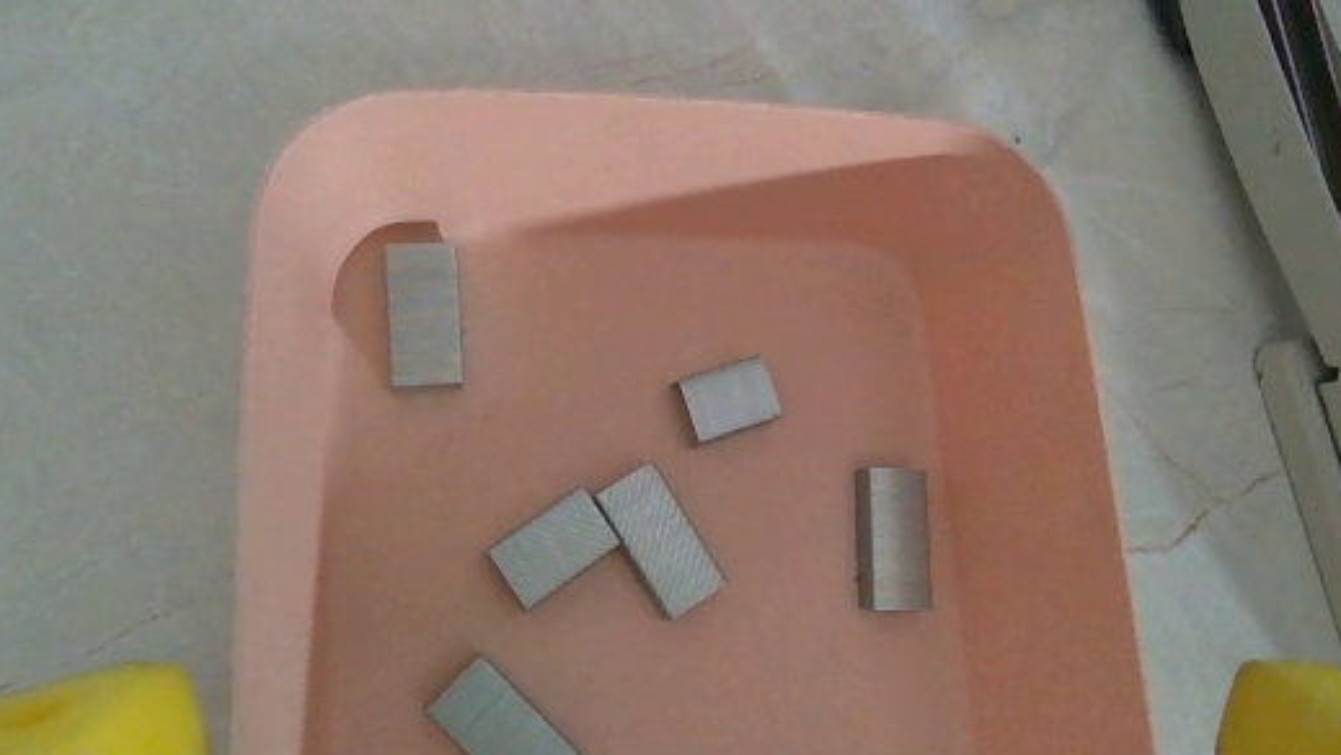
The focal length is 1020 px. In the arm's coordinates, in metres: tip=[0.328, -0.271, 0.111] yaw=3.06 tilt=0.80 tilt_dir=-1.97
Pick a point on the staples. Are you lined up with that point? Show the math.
Staples: at (665, 541)
Going straight down, the gripper lands at: (552, 685)
Gap right in the image ~ 0.018 m
Gap up in the image ~ 0.025 m
Image right, in the arm's axes = (cos(yaw), sin(yaw)) = (cos(3.06), sin(3.06)) = (-0.997, 0.082)
Image up, in the arm's axes = (-sin(yaw), cos(yaw)) = (-0.082, -0.997)
Move = gap right * image right + gap up * image up = 0.018 * (-0.997, 0.082) + 0.025 * (-0.082, -0.997) = (-0.020, -0.023) m
Target = tip + move = (0.328, -0.271) + (-0.020, -0.023) = (0.308, -0.294) m
Distance to move = sqrt((-0.020)**2 + (-0.023)**2) = 0.030 m
Lined up (within 0.02 m)? 0.030 >= 0.02, so no
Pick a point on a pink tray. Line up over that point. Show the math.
Pink tray: at (270, 564)
Going straight down, the gripper lands at: (552, 685)
Gap right in the image ~ -0.045 m
Gap up in the image ~ 0.018 m
Image right, in the arm's axes = (cos(yaw), sin(yaw)) = (cos(3.06), sin(3.06)) = (-0.997, 0.082)
Image up, in the arm's axes = (-sin(yaw), cos(yaw)) = (-0.082, -0.997)
Move = gap right * image right + gap up * image up = -0.045 * (-0.997, 0.082) + 0.018 * (-0.082, -0.997) = (0.043, -0.022) m
Target = tip + move = (0.328, -0.271) + (0.043, -0.022) = (0.371, -0.293) m
Distance to move = sqrt(0.043**2 + (-0.022)**2) = 0.048 m
Lined up before the move (within 0.02 m)? 0.048 >= 0.02, so no
